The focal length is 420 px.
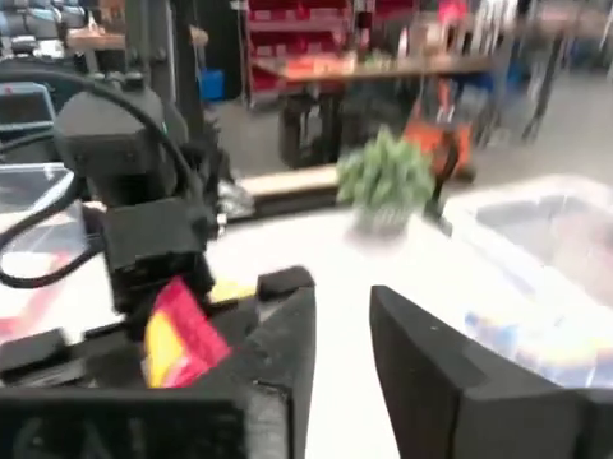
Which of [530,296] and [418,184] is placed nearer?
[530,296]

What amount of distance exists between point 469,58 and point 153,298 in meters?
3.728

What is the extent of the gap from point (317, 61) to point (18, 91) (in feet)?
6.673

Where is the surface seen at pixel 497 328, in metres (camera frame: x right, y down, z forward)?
(0.199, 0.103, 0.431)

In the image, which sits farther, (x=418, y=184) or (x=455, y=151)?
(x=455, y=151)

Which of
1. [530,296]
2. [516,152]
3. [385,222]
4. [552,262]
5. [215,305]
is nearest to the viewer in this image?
[215,305]

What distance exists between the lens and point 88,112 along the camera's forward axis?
236 mm

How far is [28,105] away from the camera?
2248 millimetres

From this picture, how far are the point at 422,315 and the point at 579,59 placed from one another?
633.5 centimetres

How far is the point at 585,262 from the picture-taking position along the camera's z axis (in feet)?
1.516

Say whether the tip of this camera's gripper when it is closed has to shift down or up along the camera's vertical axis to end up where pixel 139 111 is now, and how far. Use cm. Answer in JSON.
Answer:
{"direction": "up", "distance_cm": 8.7}

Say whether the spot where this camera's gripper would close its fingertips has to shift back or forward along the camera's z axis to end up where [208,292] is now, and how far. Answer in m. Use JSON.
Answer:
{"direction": "forward", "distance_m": 0.146}

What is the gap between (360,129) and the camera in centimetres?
327.1

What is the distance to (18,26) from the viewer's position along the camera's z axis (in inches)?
91.35

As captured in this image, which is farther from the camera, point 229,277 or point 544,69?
point 544,69

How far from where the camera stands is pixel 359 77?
118.46 inches

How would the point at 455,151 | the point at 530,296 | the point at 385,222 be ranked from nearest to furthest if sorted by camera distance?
the point at 530,296, the point at 385,222, the point at 455,151

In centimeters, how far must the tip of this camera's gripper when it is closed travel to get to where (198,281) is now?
15.4

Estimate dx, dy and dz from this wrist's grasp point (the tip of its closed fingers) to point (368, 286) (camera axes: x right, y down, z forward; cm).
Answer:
(7.2, 5.6, 43.6)

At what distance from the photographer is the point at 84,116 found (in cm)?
23.4

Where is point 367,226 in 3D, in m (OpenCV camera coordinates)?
(0.099, -0.005, 0.683)

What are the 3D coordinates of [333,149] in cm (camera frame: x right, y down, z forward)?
(19.9, -58.6, 304.6)

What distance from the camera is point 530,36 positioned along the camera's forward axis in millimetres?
3282

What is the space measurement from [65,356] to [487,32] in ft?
12.422

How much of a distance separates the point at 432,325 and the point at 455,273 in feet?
1.712

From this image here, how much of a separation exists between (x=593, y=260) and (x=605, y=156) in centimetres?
354.5

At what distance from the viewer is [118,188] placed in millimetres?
247
